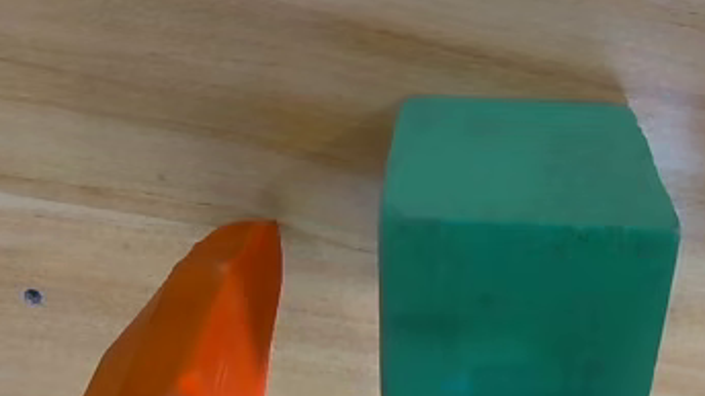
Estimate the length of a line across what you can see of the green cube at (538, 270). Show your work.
Physical size ≈ 3.9 cm
Edge pixels: (380, 265), (673, 275)
Size in the image = √((673 - 380)² + (275 - 265)²) = 293 px
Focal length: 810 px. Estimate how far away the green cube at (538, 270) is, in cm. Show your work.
Distance = focal length × physical size / size in the image = 810 × 3.9 / 293 = 10.8 cm
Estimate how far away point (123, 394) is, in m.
0.09
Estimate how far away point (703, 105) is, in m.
0.14
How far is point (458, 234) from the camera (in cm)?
10.4
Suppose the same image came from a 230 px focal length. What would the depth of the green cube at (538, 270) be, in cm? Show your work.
Distance = focal length × physical size / size in the image = 230 × 3.9 / 293 = 3.1 cm
